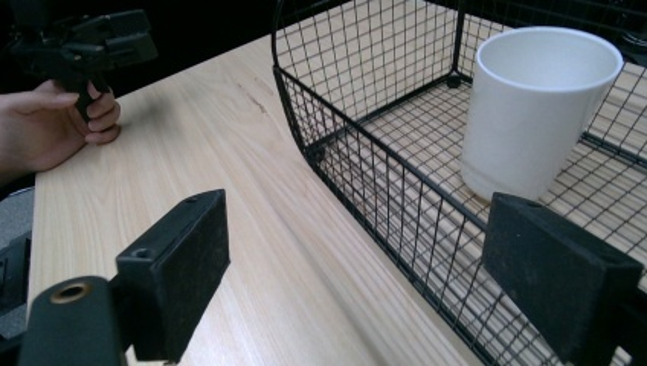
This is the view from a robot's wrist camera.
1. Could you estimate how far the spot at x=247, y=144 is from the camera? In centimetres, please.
The spot at x=247, y=144 sits about 36.1 cm away.
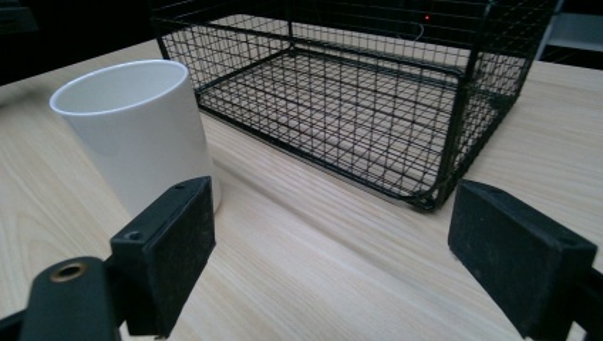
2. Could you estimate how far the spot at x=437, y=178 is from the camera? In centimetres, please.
The spot at x=437, y=178 sits about 19.2 cm away.
